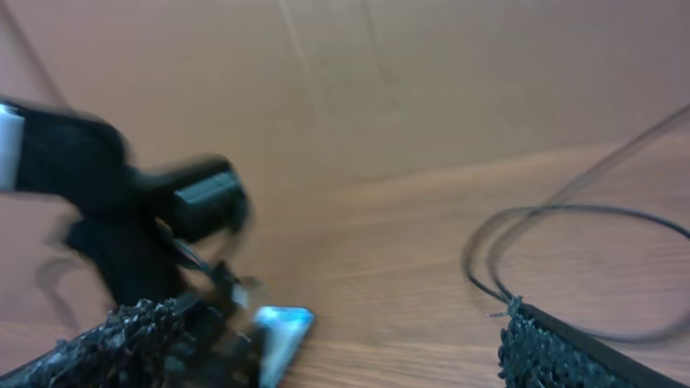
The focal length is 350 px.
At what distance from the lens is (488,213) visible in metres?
0.451

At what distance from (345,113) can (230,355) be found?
47.0 cm

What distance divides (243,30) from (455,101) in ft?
1.299

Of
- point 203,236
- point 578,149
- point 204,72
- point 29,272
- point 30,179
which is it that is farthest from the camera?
point 29,272

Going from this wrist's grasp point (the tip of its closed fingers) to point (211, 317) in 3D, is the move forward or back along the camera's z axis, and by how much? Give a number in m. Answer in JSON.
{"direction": "forward", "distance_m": 0.180}

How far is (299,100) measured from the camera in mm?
656

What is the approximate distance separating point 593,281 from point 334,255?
295 millimetres

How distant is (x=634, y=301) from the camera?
28.1 centimetres

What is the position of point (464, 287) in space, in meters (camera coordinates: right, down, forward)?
(0.125, 0.097, 0.357)

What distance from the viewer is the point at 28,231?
2.573 ft

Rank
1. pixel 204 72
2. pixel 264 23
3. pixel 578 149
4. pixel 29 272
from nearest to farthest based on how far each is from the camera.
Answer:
pixel 578 149
pixel 264 23
pixel 204 72
pixel 29 272

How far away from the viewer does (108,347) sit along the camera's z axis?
0.070m

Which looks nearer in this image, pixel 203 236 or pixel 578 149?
pixel 203 236

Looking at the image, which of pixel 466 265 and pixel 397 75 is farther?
pixel 397 75

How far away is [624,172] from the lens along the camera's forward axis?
43.1cm

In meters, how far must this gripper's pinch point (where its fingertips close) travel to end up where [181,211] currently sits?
0.217

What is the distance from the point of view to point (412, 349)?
0.312 m

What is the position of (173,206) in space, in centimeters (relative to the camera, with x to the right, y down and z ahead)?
(-13.1, 1.1, 27.1)

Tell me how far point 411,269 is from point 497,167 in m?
0.253

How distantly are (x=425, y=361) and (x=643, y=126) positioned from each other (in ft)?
1.540

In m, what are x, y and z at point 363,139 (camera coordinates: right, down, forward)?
(0.041, -0.098, 0.647)

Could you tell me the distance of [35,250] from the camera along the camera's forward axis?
2.603ft

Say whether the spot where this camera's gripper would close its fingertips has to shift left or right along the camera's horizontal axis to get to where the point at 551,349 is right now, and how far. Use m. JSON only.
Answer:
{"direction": "right", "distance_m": 0.046}

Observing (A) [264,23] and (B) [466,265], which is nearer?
(B) [466,265]

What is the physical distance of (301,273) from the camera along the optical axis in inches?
18.81

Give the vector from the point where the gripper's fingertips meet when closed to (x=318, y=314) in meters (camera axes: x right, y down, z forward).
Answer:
(-0.026, 0.102, 0.299)

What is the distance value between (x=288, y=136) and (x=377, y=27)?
26.8cm
